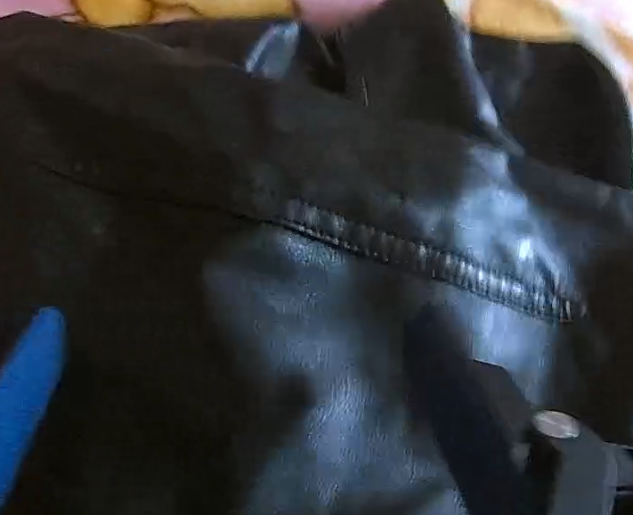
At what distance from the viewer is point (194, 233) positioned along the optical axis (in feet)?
0.41

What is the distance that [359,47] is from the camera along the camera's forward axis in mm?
214

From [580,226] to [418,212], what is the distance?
7.7 centimetres

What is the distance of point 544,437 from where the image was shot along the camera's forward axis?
0.259 feet

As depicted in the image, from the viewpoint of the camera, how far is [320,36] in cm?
21.1

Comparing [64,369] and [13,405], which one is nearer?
[13,405]

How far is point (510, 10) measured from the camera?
0.33 m

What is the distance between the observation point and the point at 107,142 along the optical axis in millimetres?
129

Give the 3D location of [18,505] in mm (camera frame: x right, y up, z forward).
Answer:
(-61, -56, 97)

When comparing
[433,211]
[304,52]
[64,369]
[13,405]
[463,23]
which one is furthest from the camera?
[463,23]

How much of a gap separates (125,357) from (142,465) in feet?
0.08

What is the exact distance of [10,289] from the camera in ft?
0.36

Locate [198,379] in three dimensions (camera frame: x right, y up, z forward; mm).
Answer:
(-25, -27, 116)

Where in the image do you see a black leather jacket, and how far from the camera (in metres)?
(321, 321), 0.131 metres

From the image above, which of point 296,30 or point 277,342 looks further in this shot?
point 296,30

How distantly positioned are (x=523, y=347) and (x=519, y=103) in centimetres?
13.5

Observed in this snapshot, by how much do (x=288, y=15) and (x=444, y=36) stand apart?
79 mm

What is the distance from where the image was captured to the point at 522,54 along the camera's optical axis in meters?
0.28
